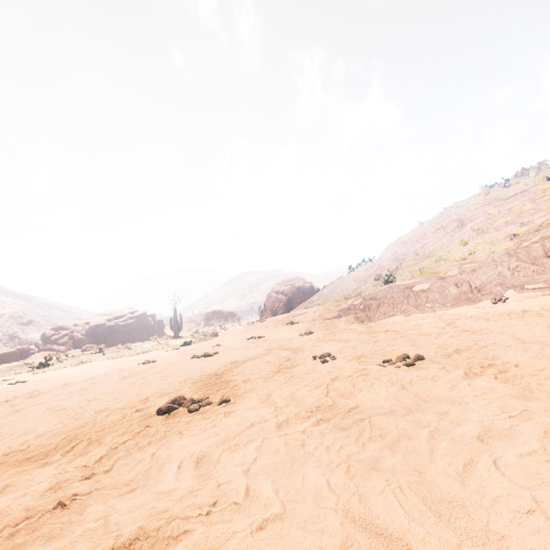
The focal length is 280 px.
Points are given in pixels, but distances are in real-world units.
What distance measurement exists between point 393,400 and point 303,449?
1118mm

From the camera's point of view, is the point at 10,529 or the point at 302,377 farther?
the point at 302,377

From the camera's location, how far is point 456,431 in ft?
6.00

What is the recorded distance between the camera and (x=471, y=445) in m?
1.63

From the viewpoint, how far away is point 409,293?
948 cm

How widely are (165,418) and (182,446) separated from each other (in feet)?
3.20

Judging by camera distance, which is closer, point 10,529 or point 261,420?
point 10,529

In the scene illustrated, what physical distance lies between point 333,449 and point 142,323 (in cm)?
4095

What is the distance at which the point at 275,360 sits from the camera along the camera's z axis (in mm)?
5574

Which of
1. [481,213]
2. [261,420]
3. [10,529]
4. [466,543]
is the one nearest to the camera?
[466,543]

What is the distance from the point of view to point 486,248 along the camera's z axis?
31.4 ft

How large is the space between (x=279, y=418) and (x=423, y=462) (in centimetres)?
121

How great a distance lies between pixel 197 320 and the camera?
48.6 m

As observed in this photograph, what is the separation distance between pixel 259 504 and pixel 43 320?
8044 cm

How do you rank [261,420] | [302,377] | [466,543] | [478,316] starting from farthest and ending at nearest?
[478,316] > [302,377] > [261,420] > [466,543]

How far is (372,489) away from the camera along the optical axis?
138cm

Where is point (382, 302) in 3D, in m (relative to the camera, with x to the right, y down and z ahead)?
(3.85, 0.99, 10.04)

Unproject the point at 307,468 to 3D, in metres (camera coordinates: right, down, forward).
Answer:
(0.19, 1.16, 1.67)

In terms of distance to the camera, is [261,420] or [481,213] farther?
[481,213]

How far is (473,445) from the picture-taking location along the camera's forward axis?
5.33 ft

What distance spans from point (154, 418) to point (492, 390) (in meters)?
3.31

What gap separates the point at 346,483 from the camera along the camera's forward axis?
4.64ft

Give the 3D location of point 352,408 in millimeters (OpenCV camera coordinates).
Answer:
(678, 1170, 2441)
